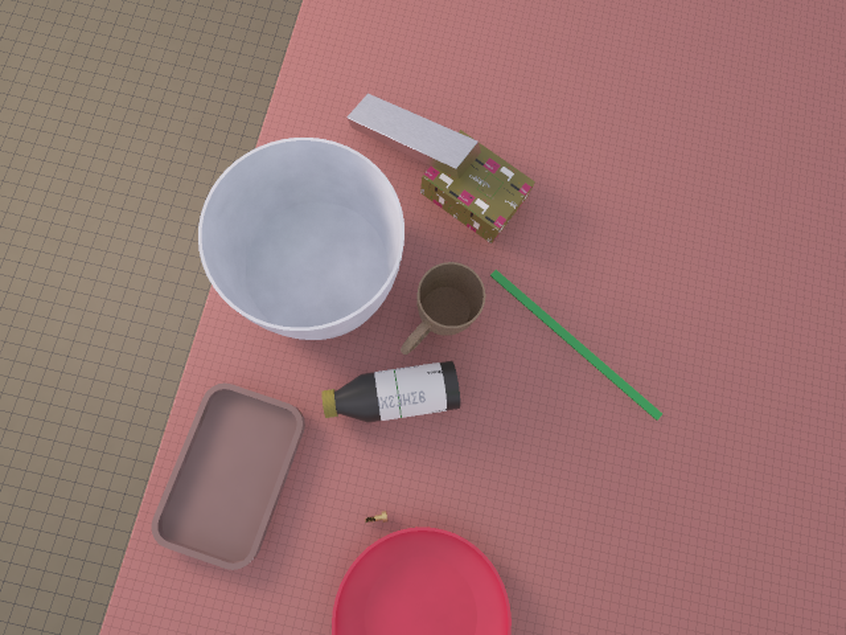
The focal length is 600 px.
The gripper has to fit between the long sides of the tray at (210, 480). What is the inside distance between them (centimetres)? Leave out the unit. 10.2
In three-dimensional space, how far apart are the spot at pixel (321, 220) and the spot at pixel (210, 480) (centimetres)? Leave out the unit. 32.2
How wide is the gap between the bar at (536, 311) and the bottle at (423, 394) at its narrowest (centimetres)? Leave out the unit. 11.5
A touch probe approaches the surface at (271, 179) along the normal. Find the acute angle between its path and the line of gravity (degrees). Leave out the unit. 84
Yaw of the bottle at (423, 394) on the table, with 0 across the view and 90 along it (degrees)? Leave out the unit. 9
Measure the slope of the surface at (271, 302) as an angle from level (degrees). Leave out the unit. 0
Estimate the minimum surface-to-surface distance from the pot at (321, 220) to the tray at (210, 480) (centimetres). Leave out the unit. 6.9
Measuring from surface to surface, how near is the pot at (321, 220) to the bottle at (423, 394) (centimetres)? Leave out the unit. 4.8
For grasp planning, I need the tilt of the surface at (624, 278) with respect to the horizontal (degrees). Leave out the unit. 0
